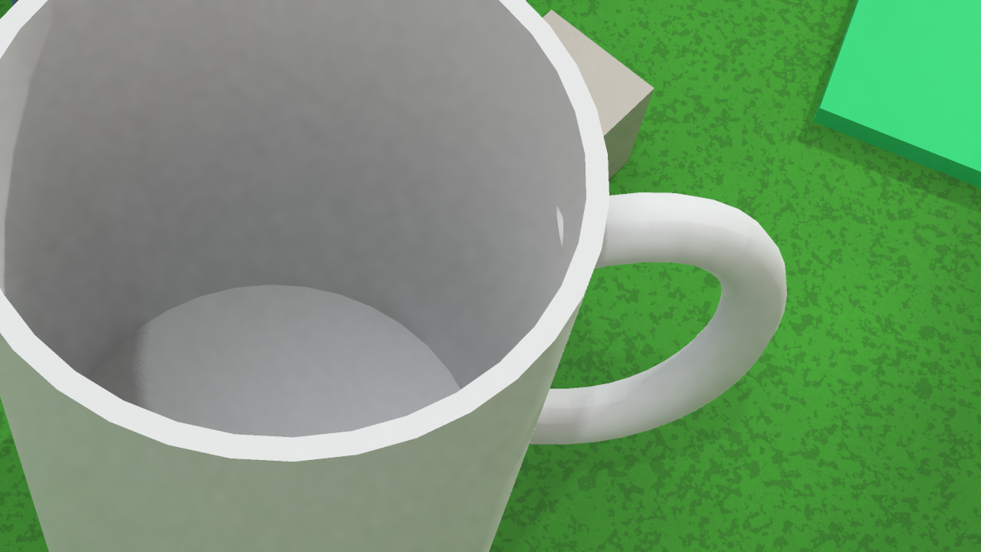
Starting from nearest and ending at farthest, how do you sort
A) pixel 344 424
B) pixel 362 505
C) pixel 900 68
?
pixel 362 505, pixel 344 424, pixel 900 68

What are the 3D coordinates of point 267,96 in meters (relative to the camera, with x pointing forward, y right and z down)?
(0.264, -0.036, -0.029)

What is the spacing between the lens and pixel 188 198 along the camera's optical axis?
0.930ft

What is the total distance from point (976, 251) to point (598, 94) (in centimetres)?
9.1

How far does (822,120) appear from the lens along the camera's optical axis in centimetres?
35.8

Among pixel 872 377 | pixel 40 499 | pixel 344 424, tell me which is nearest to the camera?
pixel 40 499

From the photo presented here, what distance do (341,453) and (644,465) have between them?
0.13m

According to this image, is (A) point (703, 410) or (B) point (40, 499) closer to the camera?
(B) point (40, 499)

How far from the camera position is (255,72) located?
0.845 feet

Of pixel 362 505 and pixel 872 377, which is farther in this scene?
pixel 872 377

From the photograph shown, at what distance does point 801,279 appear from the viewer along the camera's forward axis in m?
0.34

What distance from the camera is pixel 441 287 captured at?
296 millimetres

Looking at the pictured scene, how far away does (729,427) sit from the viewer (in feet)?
1.05

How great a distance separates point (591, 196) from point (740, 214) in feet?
0.11

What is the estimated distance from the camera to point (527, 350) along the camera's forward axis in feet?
0.66

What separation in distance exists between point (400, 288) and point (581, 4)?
0.09 m

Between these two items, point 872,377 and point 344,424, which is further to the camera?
point 872,377

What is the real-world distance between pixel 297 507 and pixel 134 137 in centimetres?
8.2

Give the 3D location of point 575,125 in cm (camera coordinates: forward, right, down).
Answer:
(21.8, 1.1, -2.0)

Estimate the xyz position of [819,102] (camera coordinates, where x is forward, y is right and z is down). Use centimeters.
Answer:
(36.2, 7.2, -3.8)

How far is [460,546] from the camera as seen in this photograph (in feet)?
0.81

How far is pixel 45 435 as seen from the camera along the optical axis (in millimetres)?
210
